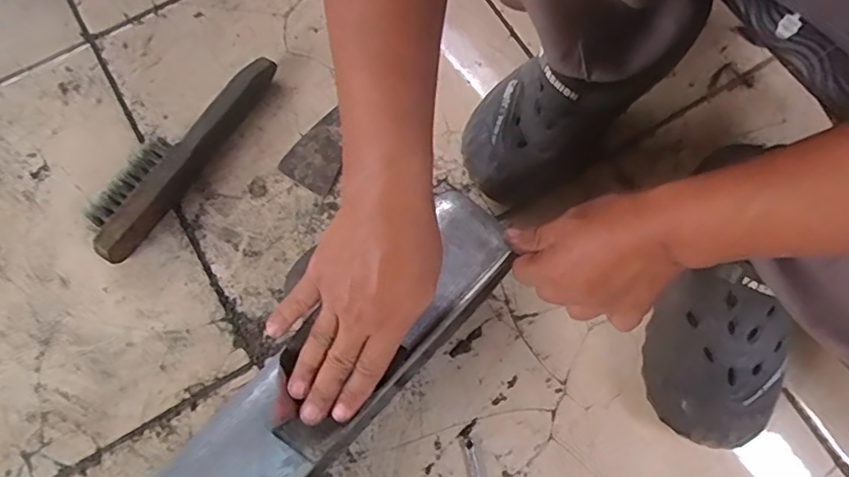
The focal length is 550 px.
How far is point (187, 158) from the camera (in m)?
0.528
